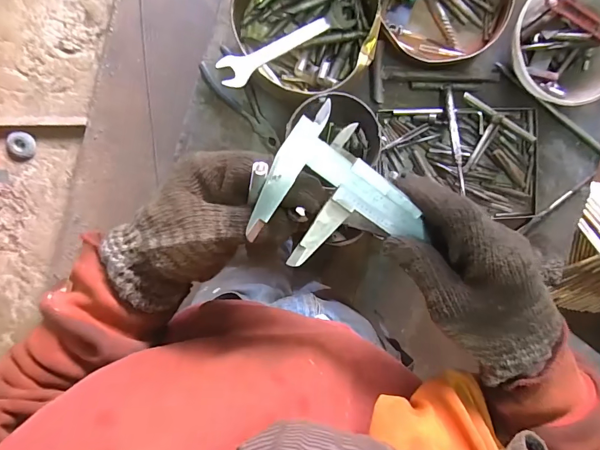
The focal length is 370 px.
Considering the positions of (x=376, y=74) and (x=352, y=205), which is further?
(x=376, y=74)

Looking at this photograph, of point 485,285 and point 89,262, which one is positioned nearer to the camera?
point 485,285

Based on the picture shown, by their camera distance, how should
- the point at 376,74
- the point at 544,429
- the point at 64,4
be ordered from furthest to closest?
the point at 64,4 > the point at 376,74 > the point at 544,429

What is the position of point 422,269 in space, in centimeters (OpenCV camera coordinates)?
(9.0, 3.2, 26.4)

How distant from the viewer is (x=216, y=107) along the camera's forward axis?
54.3 centimetres

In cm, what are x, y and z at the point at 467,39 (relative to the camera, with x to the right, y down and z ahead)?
(25.0, -27.6, 53.1)

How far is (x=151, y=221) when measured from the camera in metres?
0.27

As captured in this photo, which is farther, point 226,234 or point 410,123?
point 410,123

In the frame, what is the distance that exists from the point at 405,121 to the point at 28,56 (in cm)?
123.7

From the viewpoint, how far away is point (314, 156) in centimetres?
25.5

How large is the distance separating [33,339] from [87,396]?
0.07 metres

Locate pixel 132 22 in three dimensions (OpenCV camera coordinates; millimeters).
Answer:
(-500, -612, 1162)

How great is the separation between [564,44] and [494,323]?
463 millimetres

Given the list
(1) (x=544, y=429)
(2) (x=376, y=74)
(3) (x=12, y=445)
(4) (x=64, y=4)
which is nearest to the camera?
(3) (x=12, y=445)

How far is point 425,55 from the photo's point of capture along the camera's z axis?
52.9cm

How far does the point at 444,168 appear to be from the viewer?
53.8 centimetres

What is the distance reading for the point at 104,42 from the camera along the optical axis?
1.20 m

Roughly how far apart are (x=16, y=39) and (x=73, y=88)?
0.653 feet

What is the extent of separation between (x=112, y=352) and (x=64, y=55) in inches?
49.25

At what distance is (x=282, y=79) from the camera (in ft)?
1.70

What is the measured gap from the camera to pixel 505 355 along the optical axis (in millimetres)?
244

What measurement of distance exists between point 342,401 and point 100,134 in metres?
1.22

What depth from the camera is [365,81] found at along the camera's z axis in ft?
1.74
